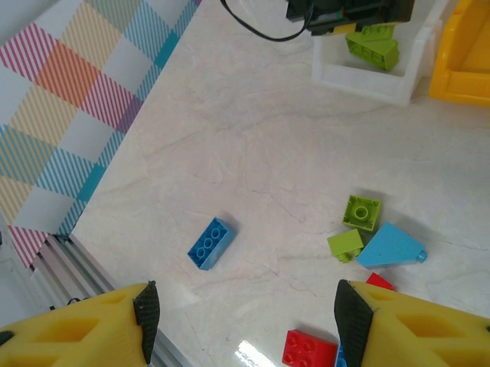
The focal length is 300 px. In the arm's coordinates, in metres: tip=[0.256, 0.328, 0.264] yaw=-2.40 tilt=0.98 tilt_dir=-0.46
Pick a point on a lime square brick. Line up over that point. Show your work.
Lime square brick: at (362, 212)
Where the gripper would land: (368, 313)
Error right in the picture: about 0.013 m
Error up in the picture: about 0.096 m
Picture right, in the arm's axes = (cos(yaw), sin(yaw)) = (cos(-2.40), sin(-2.40)) = (-0.737, -0.675)
Picture up, in the arm's axes = (-sin(yaw), cos(yaw)) = (0.675, -0.737)
Move = error right * picture right + error up * picture up = 0.013 * (-0.737, -0.675) + 0.096 * (0.675, -0.737) = (0.055, -0.080) m
Goal = tip + move = (0.256, 0.328) + (0.055, -0.080) = (0.311, 0.248) m
Length of the move = sqrt(0.055^2 + (-0.080)^2) = 0.097 m
Lined up before moving (within 0.02 m)? 0.097 >= 0.02, so no
